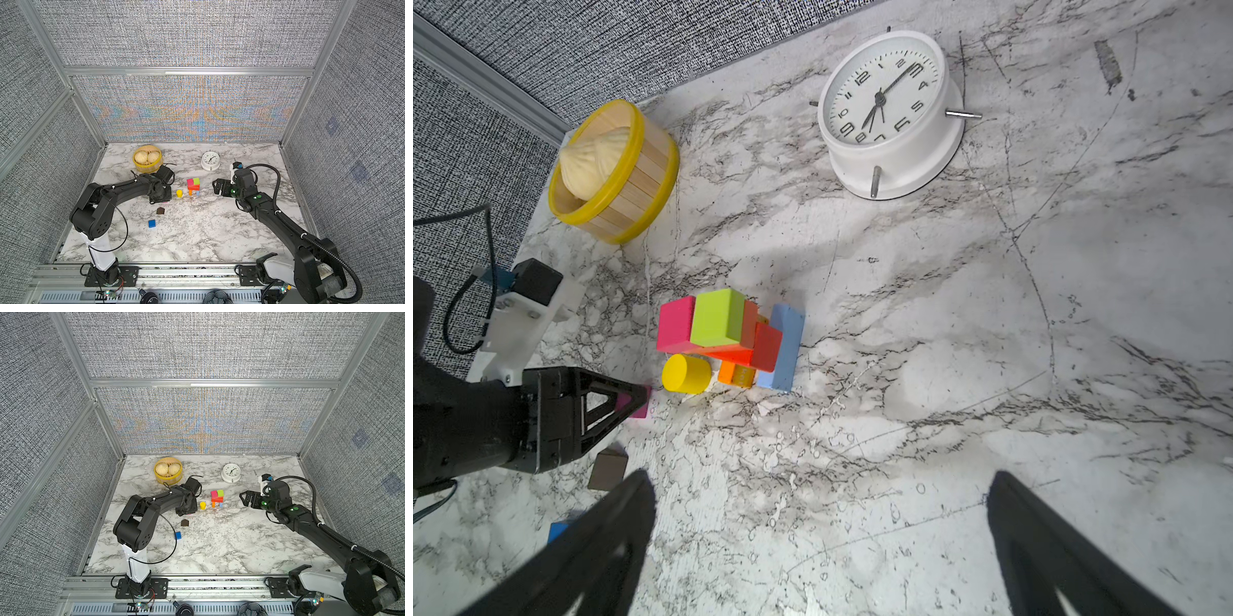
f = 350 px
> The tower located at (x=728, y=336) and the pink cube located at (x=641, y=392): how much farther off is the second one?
12.8 centimeters.
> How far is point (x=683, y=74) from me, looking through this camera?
53.1 centimeters.
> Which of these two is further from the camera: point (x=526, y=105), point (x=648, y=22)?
Point (x=526, y=105).
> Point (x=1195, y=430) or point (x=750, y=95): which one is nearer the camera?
Point (x=1195, y=430).
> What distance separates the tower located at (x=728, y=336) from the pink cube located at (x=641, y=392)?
18.5 centimeters.
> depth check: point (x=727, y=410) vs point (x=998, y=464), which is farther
Point (x=727, y=410).
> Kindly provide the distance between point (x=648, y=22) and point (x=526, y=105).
35.4 centimeters.
